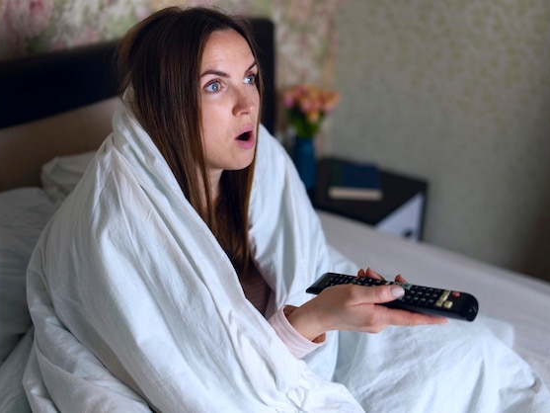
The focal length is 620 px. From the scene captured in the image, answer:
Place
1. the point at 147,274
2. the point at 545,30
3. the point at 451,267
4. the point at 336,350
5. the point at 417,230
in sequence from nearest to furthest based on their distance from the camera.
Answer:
the point at 147,274
the point at 336,350
the point at 451,267
the point at 545,30
the point at 417,230

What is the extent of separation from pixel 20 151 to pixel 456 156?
1421 millimetres

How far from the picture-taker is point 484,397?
3.32 feet

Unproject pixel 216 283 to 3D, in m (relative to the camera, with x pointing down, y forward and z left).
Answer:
(0.11, 0.91, 0.09)

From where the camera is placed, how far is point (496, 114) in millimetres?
1978

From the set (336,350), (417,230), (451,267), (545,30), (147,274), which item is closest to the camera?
(147,274)

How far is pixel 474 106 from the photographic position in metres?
2.02

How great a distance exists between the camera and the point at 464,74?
201 cm

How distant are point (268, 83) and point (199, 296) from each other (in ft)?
3.76

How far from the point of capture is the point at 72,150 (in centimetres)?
136

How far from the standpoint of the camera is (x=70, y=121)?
1346 millimetres

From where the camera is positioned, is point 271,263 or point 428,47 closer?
point 271,263

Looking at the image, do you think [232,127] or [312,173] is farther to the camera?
[312,173]

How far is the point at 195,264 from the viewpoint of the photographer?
0.89 meters

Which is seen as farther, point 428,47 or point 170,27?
point 428,47

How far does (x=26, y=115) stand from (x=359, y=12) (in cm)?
132

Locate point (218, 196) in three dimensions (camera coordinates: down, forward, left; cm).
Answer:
(-2, 118, 11)

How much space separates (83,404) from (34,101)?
2.23 ft

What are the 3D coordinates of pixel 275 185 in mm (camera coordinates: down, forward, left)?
(-42, 1244, -2)

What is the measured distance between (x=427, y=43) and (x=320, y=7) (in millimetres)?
394

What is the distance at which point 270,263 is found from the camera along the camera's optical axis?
3.85ft

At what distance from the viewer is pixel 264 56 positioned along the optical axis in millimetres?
1821

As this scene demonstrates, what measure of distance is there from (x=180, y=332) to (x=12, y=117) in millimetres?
637
